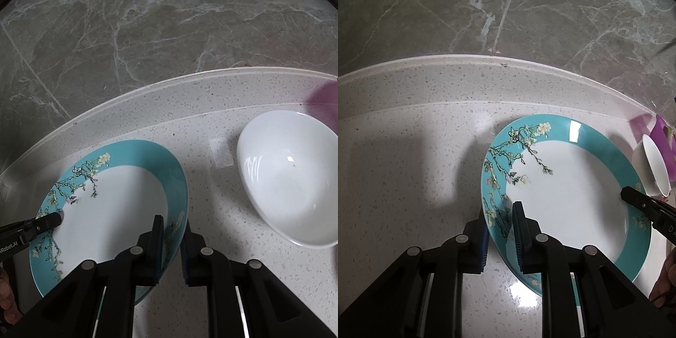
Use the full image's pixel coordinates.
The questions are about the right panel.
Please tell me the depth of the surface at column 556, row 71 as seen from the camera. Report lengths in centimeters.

Around 21.4 centimeters.

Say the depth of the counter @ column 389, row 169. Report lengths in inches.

The camera is 6.3 inches from the counter @ column 389, row 169.

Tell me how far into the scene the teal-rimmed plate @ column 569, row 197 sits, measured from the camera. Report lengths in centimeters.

About 17.1 centimeters.

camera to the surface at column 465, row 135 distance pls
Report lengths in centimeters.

Close to 21.0 centimeters.

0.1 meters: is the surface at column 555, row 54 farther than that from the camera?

yep

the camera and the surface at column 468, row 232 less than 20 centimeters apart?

yep

